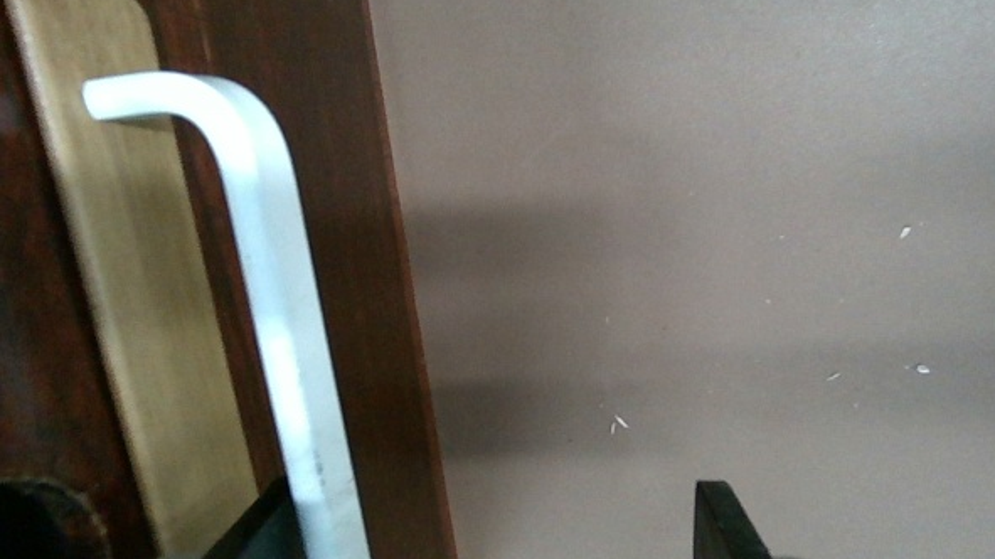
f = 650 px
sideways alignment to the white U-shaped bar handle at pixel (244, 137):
0.04 m left.
